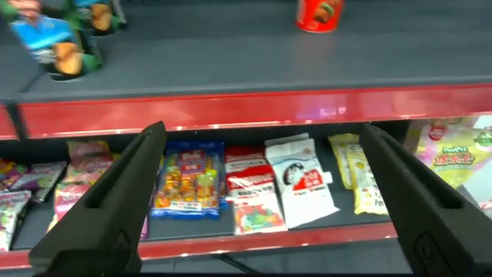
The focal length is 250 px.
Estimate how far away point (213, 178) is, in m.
0.66
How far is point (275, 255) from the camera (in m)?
0.94
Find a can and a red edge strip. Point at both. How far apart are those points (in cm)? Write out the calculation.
Can: pixel (318, 11), depth ≈ 37.6 cm
Red edge strip: pixel (161, 249), depth ≈ 58.4 cm
Gap in the image plane ≈ 53.9 cm
Depth gap = 58.4 - 37.6 = 20.8 cm
Distance = sqrt(gap in the image plane^2 + depth gap^2) = sqrt(53.9^2 + 20.8^2) = 57.8 cm
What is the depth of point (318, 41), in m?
0.38
